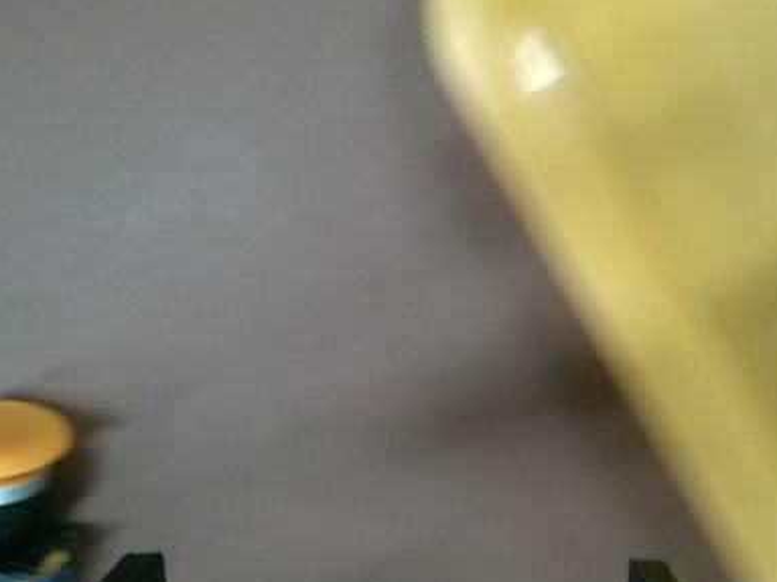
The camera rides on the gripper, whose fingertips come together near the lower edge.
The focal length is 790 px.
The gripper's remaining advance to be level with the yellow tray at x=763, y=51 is 2.2 inches.
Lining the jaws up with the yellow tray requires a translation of 3.7 inches to the right and 4.6 inches up.
